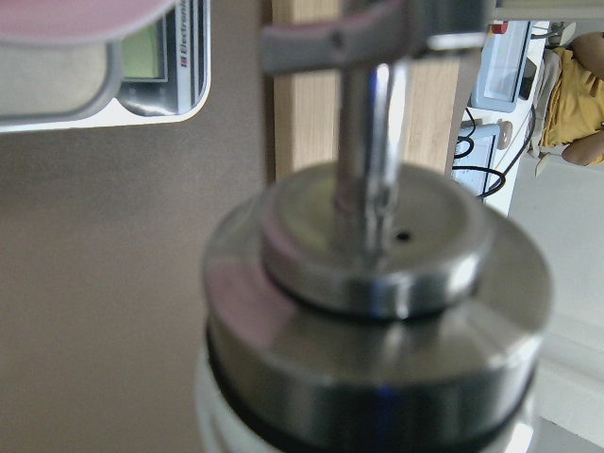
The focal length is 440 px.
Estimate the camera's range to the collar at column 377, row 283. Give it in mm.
around 114 mm
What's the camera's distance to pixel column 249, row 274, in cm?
around 13.0 cm
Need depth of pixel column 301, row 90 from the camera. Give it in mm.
around 266 mm
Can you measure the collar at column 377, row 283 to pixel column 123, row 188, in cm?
around 15.1 cm
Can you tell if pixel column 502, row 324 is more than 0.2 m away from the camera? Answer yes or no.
no
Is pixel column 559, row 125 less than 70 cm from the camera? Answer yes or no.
no
